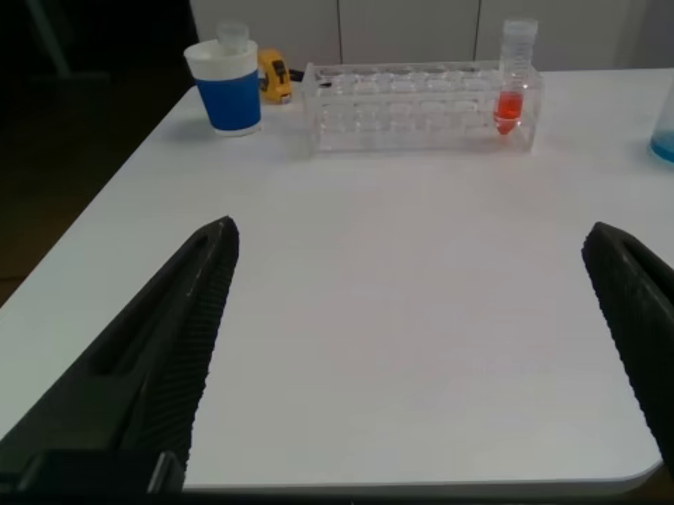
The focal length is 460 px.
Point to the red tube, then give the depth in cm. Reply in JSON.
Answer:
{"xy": [514, 87], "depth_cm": 42.9}

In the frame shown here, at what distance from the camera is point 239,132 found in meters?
0.53

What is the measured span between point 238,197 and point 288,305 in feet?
0.51

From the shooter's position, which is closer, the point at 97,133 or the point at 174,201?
the point at 174,201

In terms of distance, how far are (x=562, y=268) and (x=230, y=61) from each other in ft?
1.25

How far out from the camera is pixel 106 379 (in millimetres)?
74

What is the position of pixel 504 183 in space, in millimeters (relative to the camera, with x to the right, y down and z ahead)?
(158, -65, 415)

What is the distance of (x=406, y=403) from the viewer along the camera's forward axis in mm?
248

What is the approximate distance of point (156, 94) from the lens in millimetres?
2766

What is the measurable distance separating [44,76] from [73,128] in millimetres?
1024

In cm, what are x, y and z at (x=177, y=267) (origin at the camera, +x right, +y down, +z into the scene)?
(-3.3, 0.3, 9.8)

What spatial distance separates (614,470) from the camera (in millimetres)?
209

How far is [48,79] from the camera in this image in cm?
308.2

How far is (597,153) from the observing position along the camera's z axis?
17.50 inches

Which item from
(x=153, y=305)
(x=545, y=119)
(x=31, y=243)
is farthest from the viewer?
(x=31, y=243)

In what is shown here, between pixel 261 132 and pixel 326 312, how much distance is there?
304mm

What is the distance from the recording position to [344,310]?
30.6cm

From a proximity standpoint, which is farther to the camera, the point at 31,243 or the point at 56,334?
the point at 31,243
